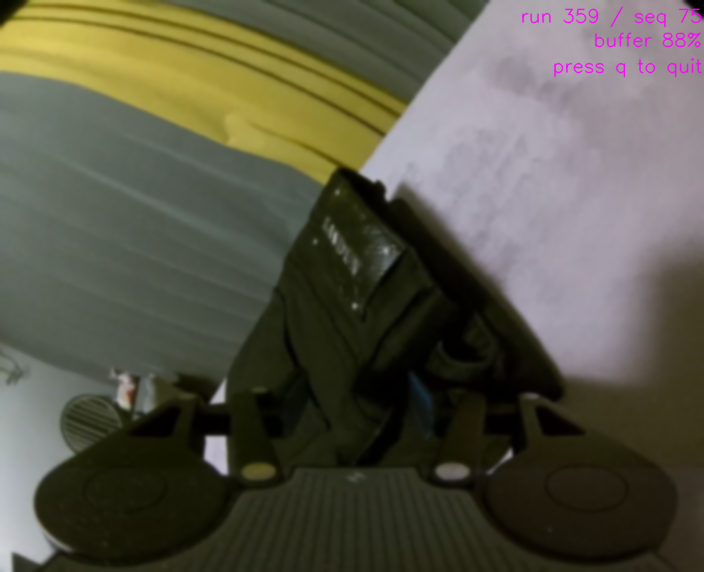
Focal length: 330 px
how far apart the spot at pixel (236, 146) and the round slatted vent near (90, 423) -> Around 196 cm
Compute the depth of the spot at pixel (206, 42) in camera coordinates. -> Around 66 cm
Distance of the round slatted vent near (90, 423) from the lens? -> Around 150 cm
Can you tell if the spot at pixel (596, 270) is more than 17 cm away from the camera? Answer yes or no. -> No
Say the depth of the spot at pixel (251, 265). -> Around 121 cm
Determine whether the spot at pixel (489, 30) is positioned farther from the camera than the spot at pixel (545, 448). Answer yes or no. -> Yes
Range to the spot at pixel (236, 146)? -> Around 86 cm
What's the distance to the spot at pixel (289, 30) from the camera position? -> Around 71 cm
